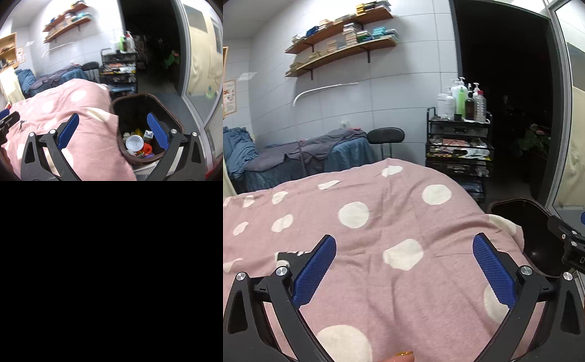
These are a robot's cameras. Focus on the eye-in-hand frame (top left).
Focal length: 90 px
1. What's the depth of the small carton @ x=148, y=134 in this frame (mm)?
360 mm
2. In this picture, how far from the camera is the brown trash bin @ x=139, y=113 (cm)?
43.1 cm
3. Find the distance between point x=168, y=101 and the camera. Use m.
1.244 m
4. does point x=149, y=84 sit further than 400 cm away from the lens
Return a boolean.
False
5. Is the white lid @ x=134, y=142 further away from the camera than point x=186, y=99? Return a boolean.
False
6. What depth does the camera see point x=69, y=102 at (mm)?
328 mm
